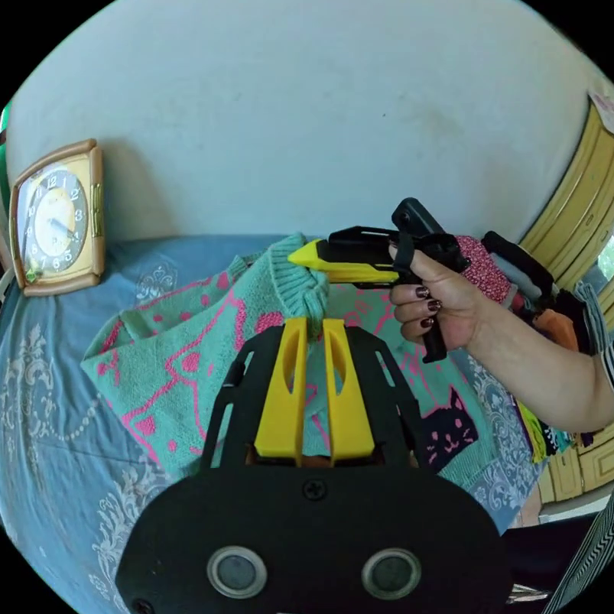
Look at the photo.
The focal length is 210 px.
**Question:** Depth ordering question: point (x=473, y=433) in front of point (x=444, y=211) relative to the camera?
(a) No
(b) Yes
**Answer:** b

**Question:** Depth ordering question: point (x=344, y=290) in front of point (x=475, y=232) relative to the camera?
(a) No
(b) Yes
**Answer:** b

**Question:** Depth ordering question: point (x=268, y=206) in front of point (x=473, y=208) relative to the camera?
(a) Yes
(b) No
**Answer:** a

